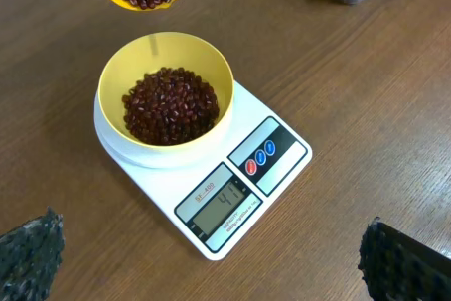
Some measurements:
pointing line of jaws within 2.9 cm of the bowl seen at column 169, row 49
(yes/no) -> no
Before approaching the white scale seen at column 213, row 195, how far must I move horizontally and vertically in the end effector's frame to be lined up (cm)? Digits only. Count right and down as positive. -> (-0.3, 12.6)
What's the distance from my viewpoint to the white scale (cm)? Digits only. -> 30.8
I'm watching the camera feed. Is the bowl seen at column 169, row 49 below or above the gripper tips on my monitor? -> above
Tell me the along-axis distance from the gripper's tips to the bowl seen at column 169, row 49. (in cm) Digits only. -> 25.2
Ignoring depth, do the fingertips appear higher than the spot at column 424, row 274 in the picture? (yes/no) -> yes
